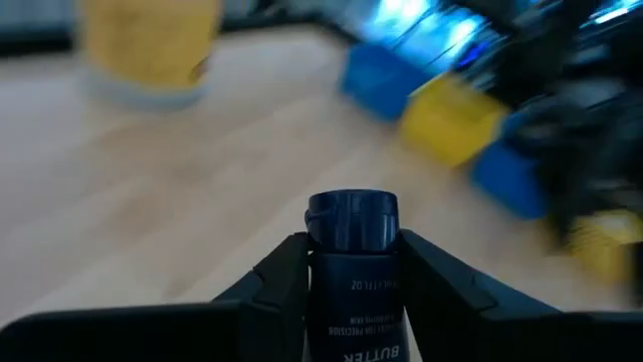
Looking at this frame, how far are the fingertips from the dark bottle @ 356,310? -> 27 millimetres.
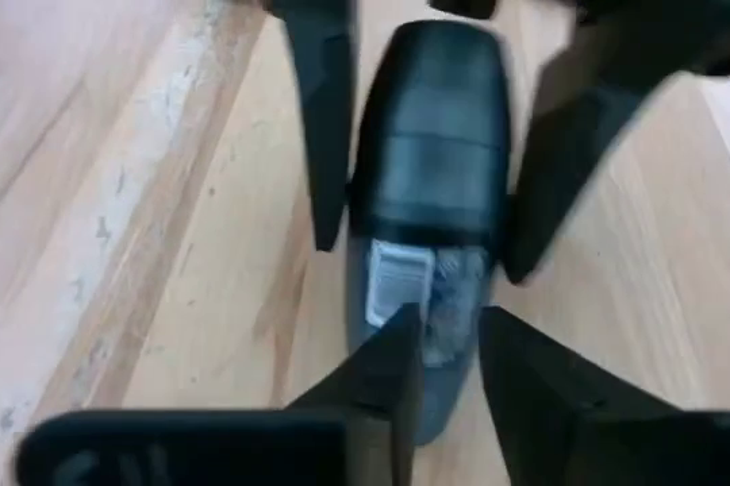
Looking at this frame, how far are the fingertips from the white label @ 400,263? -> 19 millimetres.
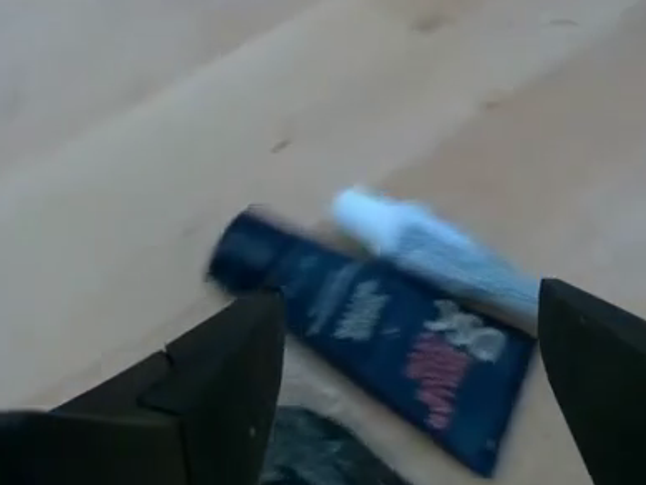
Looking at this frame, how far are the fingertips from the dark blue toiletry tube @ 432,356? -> 59 millimetres.
